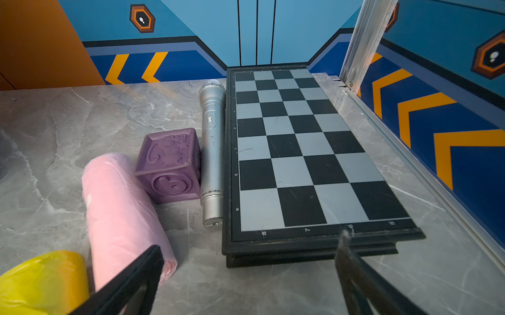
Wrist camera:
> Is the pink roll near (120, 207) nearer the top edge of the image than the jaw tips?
Yes.
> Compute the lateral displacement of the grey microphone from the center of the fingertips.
About 2 inches to the left, I think.
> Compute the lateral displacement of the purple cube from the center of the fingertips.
About 3 inches to the left, I think.
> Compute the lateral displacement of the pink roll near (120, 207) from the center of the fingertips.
About 4 inches to the left, I think.
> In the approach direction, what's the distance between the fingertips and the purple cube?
Close to 3 inches.
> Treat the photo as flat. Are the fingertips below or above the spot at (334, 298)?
In the photo, the fingertips are above the spot at (334, 298).
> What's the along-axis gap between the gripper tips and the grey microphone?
Around 5 inches to go.
